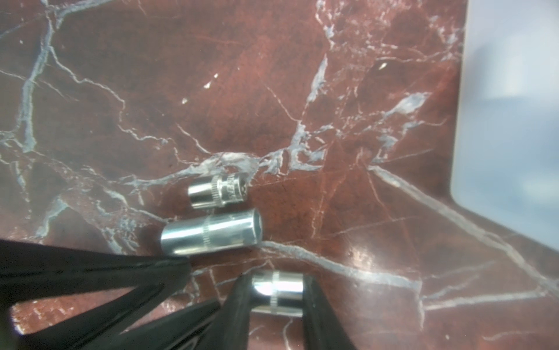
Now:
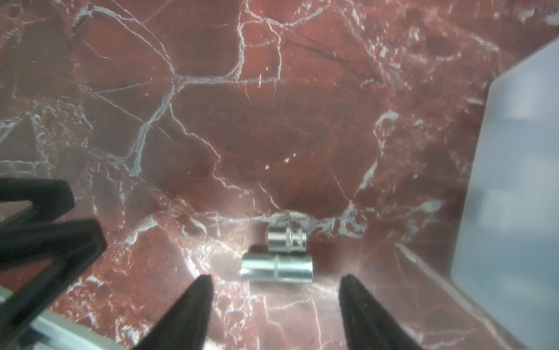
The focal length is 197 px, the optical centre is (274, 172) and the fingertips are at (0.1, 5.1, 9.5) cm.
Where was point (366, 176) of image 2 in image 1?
[315, 82]
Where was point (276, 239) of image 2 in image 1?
[199, 194]
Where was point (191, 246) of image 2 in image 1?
[112, 223]
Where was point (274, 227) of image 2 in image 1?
[201, 178]
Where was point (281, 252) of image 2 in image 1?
[213, 209]
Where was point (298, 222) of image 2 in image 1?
[235, 165]
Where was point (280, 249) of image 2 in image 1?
[208, 205]
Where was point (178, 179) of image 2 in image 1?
[80, 143]
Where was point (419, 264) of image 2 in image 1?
[404, 187]
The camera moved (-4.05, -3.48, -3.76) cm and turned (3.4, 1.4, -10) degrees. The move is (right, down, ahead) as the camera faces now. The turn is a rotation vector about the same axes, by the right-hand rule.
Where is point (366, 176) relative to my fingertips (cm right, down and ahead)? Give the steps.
In image 1: (315, 82)
Lens distortion: small
Without the rotation = (315, 82) rotated by (-3.4, -1.4, 10) degrees = (323, 104)
Shift in y = 104 - 176 = -72 px
Pixels from centre = 104 - 172 = -68 px
Depth = (focal length · move down - pixels from centre · move ahead) / shift = (197 · (-3.48) - (-68) · (-3.76)) / (-72) = (-685.56 - 255.68) / (-72) = -941.24 / (-72) = 13.1 cm
Right of the camera = (x - centre x) · depth / focal length = (366 - 274) · 13.1 / 197 = 6.1 cm
Down from the camera = (y - centre y) · depth / focal length = (176 - 172) · 13.1 / 197 = 0.3 cm
From the fingertips = (right, down, depth) - fingertips = (6.1, 0.3, 13.1) - (0.1, 5.1, 9.5) = (6.0, -4.8, 3.6) cm
Would closing now pinch that exact spot? no
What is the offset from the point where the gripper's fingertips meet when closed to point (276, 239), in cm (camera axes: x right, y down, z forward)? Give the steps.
In image 1: (199, 194)
Lens distortion: small
Without the rotation = (199, 194) rotated by (-3.4, -1.4, 10) degrees = (189, 192)
Shift in x = 189 - 276 = -87 px
Pixels from centre = 189 - 274 = -85 px
Depth = (focal length · move right - pixels from centre · move ahead) / shift = (197 · (-4.05) - (-85) · (-3.76)) / (-87) = (-797.85 - 319.6) / (-87) = -1117.45 / (-87) = 12.8 cm
Right of the camera ≈ 0.1 cm
Down from the camera ≈ 4.1 cm
From the fingertips = (right, down, depth) - fingertips = (0.1, 4.1, 12.8) - (0.1, 5.1, 9.5) = (0.0, -1.0, 3.3) cm
Would closing now pinch that exact spot? no
